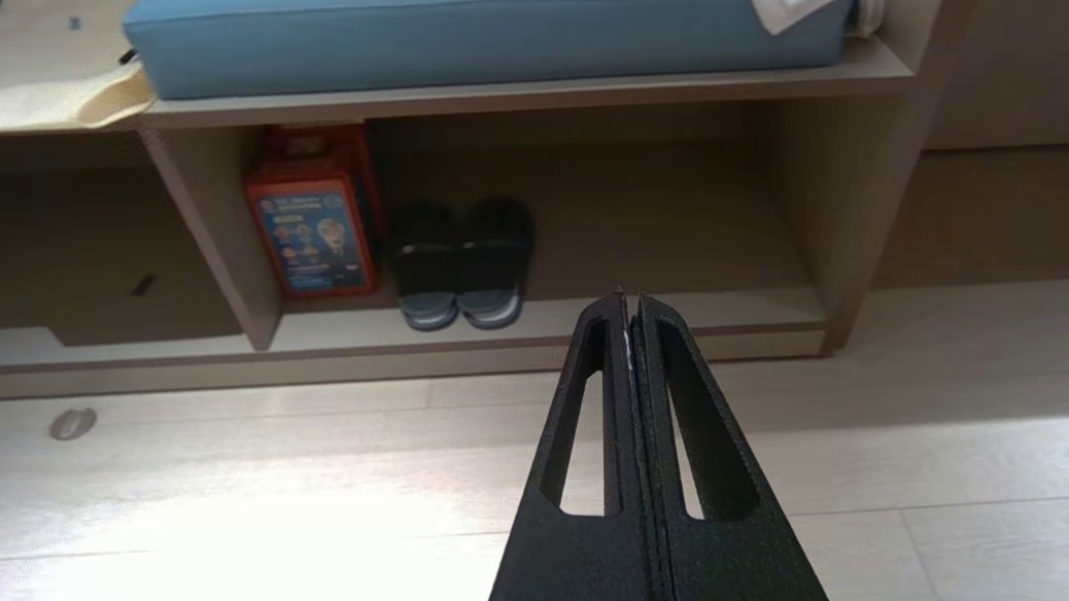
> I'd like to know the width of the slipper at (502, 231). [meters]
0.102 m
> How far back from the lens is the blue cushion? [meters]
0.639 m
